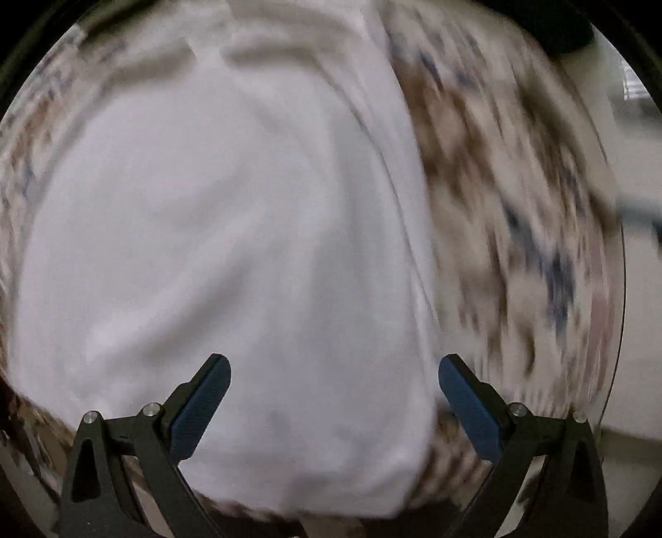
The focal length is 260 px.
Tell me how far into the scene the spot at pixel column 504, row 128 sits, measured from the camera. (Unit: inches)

Roughly 5.5 inches.

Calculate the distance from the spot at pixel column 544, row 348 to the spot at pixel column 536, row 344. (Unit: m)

Best guess: 0.010 metres.

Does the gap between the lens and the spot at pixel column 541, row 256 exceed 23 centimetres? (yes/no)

no

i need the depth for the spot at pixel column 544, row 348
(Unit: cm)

13.2 centimetres, roughly.

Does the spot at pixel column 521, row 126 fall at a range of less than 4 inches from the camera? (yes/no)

no

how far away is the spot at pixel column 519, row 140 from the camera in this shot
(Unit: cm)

It's roughly 13.6 centimetres from the lens.

